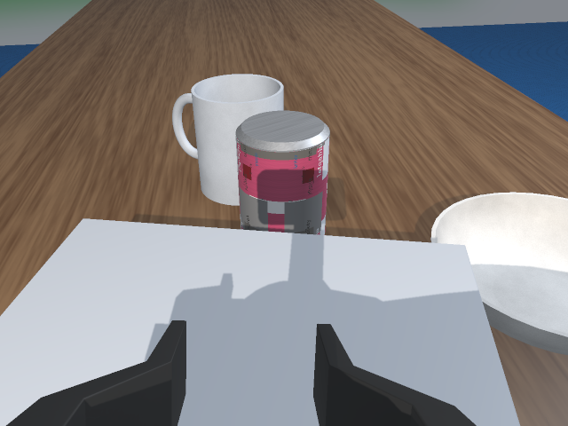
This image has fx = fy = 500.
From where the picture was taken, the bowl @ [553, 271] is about 40 centimetres away.
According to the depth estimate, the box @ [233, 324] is 24 centimetres from the camera.
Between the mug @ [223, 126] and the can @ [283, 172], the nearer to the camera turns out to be the can.
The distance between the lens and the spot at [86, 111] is 72 centimetres.
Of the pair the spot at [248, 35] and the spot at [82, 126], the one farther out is the spot at [248, 35].
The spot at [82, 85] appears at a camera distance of 82 centimetres.
